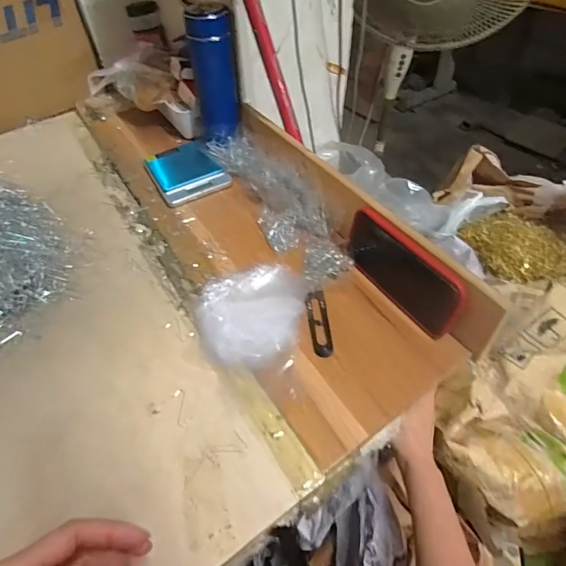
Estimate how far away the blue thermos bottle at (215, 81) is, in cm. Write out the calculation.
Endpoints: (206, 3), (223, 140)
True size ≈ 20.5 cm
Size in the image = sqrt((223 - 206)^2 + (140 - 3)^2) = 138 px
Focal length ≈ 420 px
Distance = focal length * true size / size in the image = 420 * 20.5 / 138 = 62.4 cm
